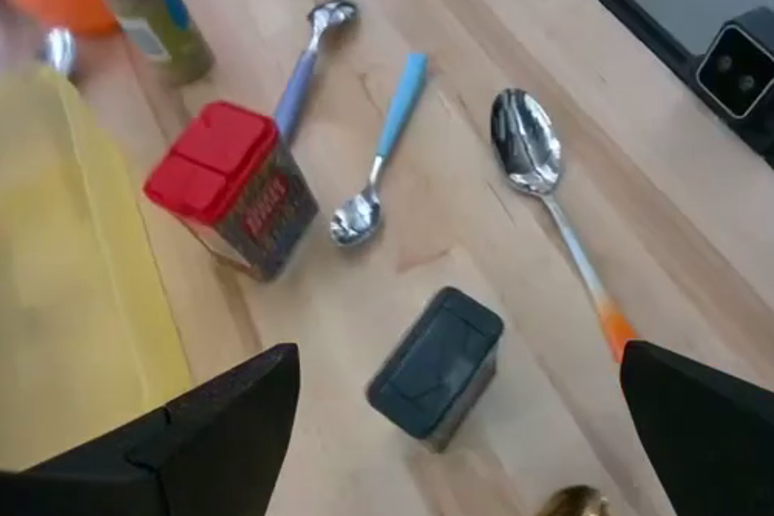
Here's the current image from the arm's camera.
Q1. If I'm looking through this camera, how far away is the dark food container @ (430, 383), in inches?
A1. Approx. 7.5 inches.

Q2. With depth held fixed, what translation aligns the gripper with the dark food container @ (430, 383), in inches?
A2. Left by 0.2 inches; down by 1.9 inches.

